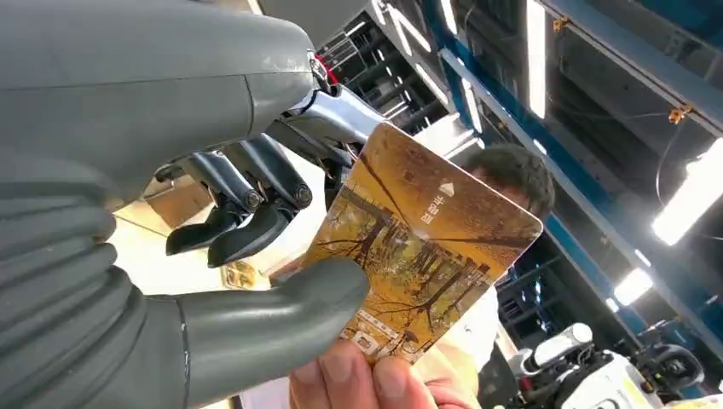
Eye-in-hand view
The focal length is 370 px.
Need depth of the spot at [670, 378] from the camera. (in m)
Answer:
1.51 meters
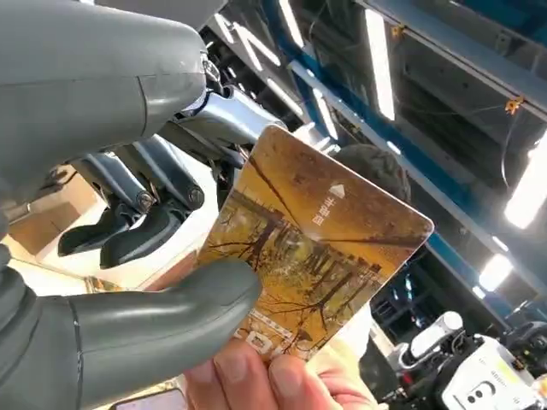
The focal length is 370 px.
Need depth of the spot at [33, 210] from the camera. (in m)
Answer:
0.49 meters
